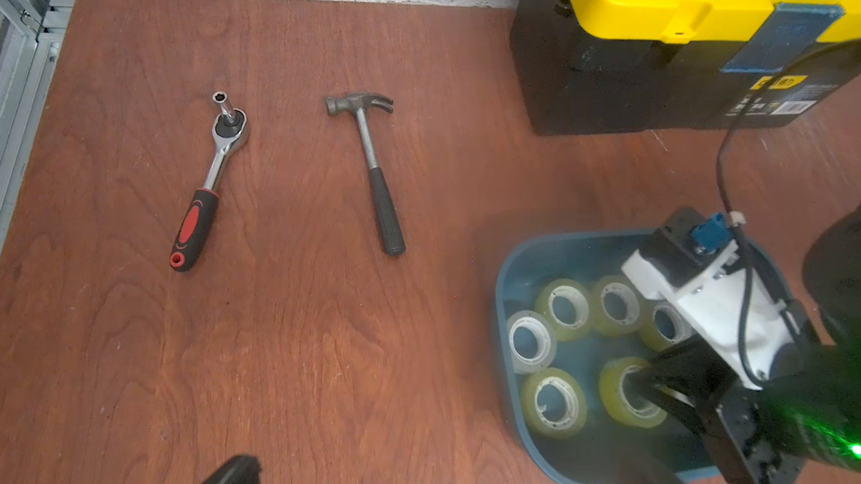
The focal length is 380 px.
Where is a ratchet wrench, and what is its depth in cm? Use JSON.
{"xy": [229, 124], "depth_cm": 35.4}
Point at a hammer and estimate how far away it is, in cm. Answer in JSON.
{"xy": [357, 101], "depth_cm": 38.4}
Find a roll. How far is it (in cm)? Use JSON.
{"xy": [553, 423], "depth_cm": 29.9}
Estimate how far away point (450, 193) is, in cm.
37.5
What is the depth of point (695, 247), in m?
0.21
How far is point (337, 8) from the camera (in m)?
0.45
